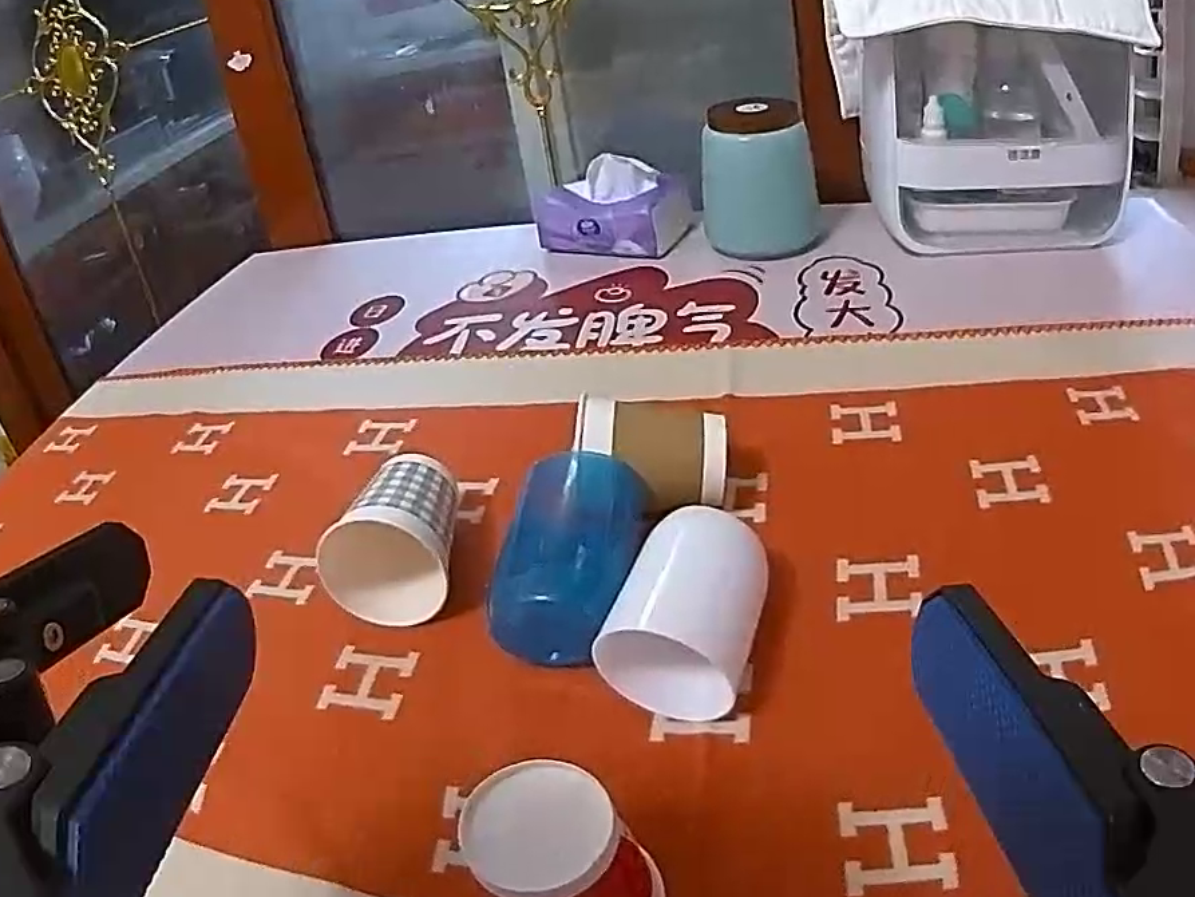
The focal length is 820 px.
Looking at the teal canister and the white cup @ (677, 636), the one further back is the teal canister.
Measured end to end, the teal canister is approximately 15 centimeters.
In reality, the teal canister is 11 centimeters wide.
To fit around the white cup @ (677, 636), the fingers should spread 6 centimeters.
